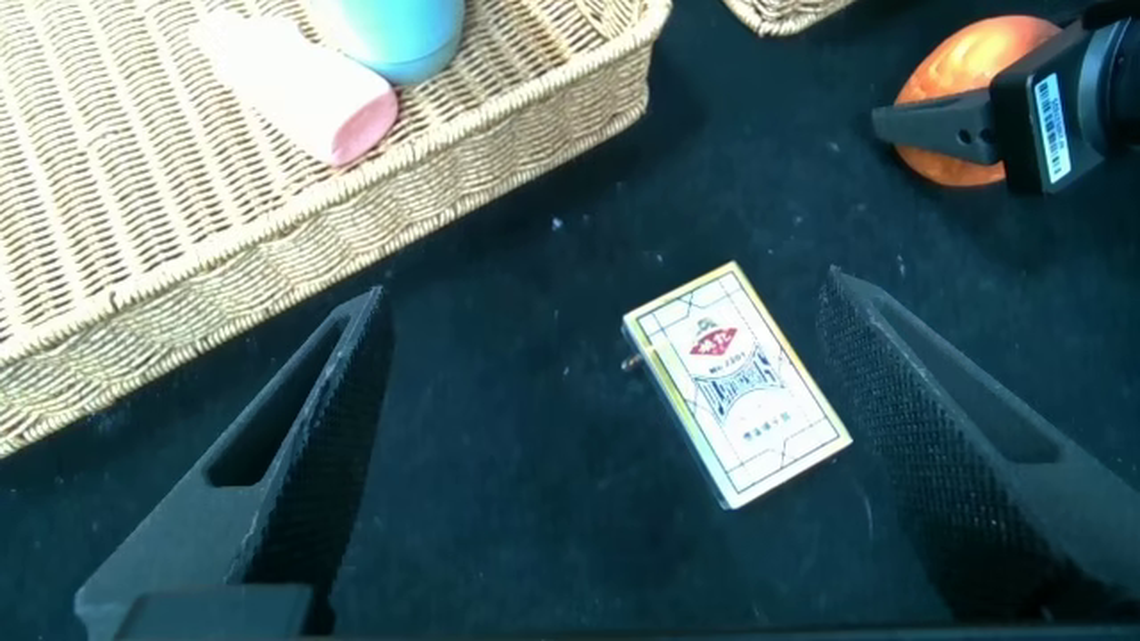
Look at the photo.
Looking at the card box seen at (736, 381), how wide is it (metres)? 0.062
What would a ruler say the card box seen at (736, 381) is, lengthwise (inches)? 3.8
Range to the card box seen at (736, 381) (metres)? 0.257
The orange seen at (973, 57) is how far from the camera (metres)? 0.257
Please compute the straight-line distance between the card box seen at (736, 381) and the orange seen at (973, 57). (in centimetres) 18.1
